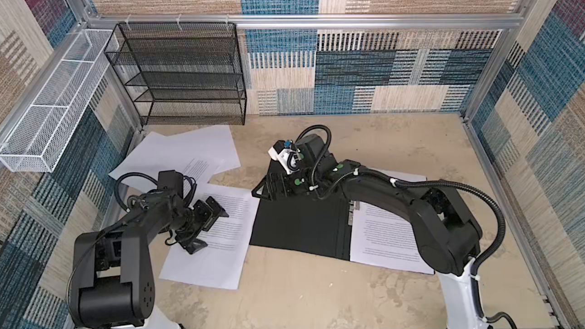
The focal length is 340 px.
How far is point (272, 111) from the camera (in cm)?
126.0
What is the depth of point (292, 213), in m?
0.99
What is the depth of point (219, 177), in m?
1.07
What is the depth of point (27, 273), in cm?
74.4
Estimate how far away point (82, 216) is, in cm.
93.8
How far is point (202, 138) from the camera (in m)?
1.19
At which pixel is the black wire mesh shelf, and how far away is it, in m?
(172, 73), 1.121 m
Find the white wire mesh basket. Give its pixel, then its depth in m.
(38, 143), 0.715 m
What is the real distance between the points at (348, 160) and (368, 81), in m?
0.51
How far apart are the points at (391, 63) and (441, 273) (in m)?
0.73
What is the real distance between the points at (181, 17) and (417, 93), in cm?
80.9
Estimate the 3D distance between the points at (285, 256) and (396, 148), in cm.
51.9
